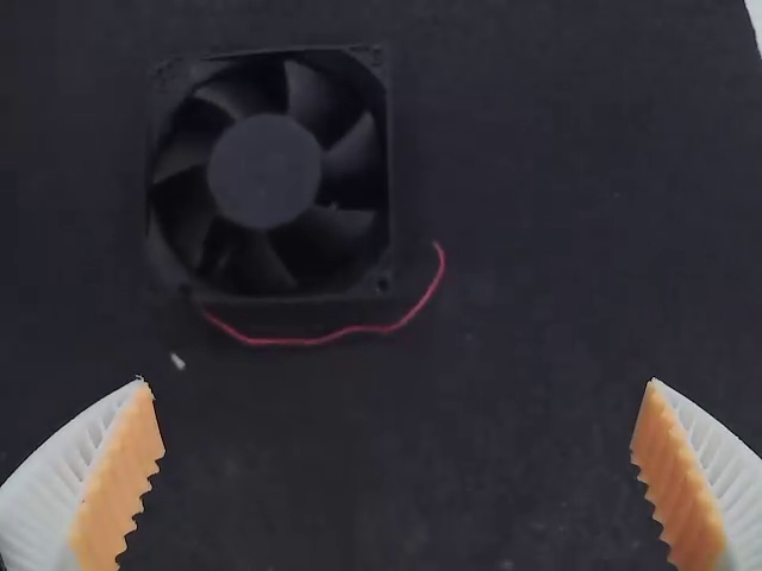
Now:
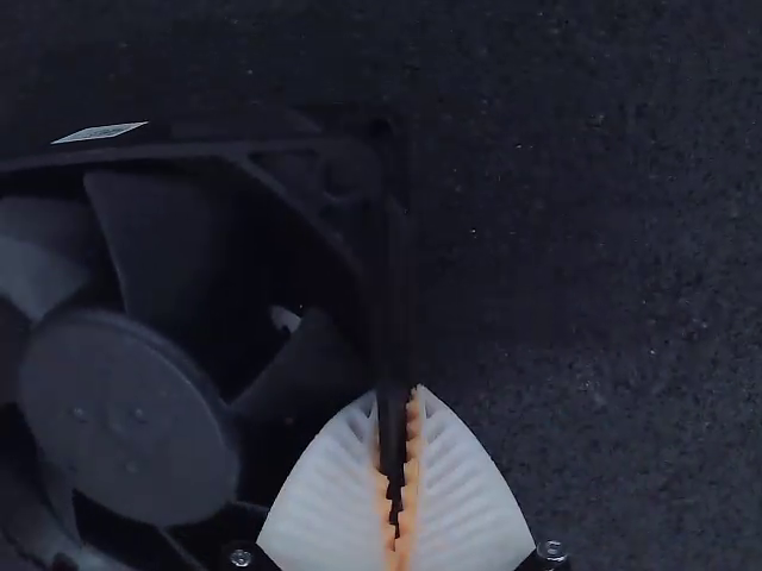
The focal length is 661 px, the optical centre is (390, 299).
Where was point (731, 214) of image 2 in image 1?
[523, 115]
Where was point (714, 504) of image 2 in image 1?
[561, 272]
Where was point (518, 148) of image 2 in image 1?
[428, 95]
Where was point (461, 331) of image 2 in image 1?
[410, 171]
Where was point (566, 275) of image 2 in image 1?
[452, 144]
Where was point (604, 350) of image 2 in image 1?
[475, 177]
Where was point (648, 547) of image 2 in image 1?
[529, 304]
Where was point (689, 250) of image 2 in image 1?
[506, 131]
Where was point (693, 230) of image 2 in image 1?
[506, 122]
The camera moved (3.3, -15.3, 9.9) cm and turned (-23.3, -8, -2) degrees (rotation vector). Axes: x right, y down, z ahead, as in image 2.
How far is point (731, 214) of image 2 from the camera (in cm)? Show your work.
Match in image 1: (523, 115)
Lens distortion: too large to triangulate
Estimated depth: about 9.9 cm
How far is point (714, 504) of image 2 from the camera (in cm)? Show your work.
Match in image 1: (561, 272)
Lens distortion: too large to triangulate
Estimated depth: about 12.3 cm
